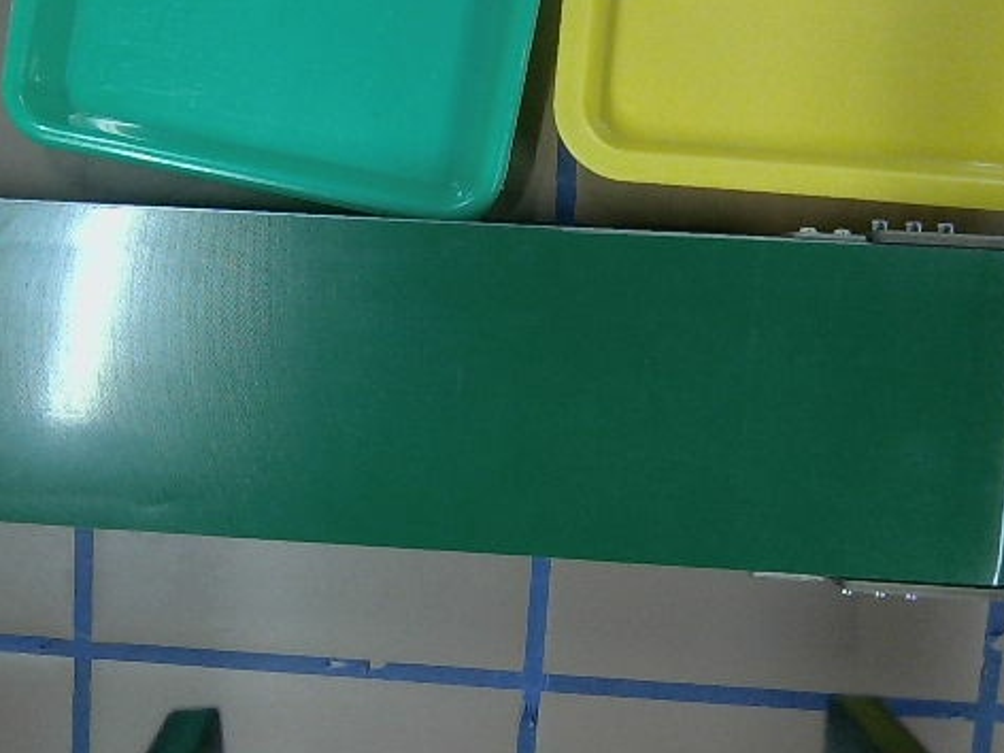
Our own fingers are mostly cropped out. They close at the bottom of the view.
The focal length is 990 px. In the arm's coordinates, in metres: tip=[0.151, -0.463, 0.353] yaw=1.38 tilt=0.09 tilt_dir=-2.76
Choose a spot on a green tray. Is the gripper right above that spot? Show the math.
Green tray: at (292, 26)
Spot straight below the gripper: (507, 475)
Gap right in the image ~ -0.103 m
Gap up in the image ~ 0.222 m
Image right, in the arm's axes = (cos(yaw), sin(yaw)) = (cos(1.38), sin(1.38)) = (0.190, 0.982)
Image up, in the arm's axes = (-sin(yaw), cos(yaw)) = (-0.982, 0.190)
Move = gap right * image right + gap up * image up = -0.103 * (0.190, 0.982) + 0.222 * (-0.982, 0.190) = (-0.238, -0.059) m
Target = tip + move = (0.151, -0.463) + (-0.238, -0.059) = (-0.087, -0.522) m
Length of the move = sqrt((-0.238)**2 + (-0.059)**2) = 0.245 m
Lined up (within 0.02 m)? 0.245 >= 0.02, so no
